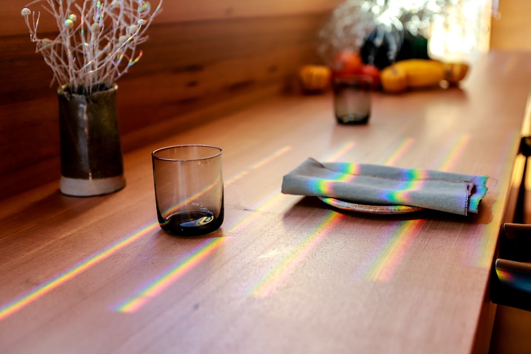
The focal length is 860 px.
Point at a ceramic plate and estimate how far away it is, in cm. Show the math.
Pixel: (369, 207)
Opposite edges: (318, 197), (422, 209)
Size in pixels = √((422 − 318)² + (209 − 197)²) = 105 px
Physical size ≈ 12.0 cm
Distance = focal length × physical size ÷ size in pixels = 860 × 12.0 ÷ 105 = 98.3 cm
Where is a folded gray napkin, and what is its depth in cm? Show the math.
Pixel: (387, 186)
Opposite edges: (283, 178), (485, 193)
Size in pixels = √((485 − 283)² + (193 − 178)²) = 203 px
Physical size ≈ 24.1 cm
Distance = focal length × physical size ÷ size in pixels = 860 × 24.1 ÷ 203 = 102.1 cm
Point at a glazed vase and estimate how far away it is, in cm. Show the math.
Pixel: (89, 143)
Opposite edges: (87, 94), (93, 195)
Size in pixels = √((93 − 87)² + (195 − 94)²) = 101 px
Physical size ≈ 12.7 cm
Distance = focal length × physical size ÷ size in pixels = 860 × 12.7 ÷ 101 = 108.1 cm
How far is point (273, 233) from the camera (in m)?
0.959
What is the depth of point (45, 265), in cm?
90.0
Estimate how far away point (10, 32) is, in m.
1.066
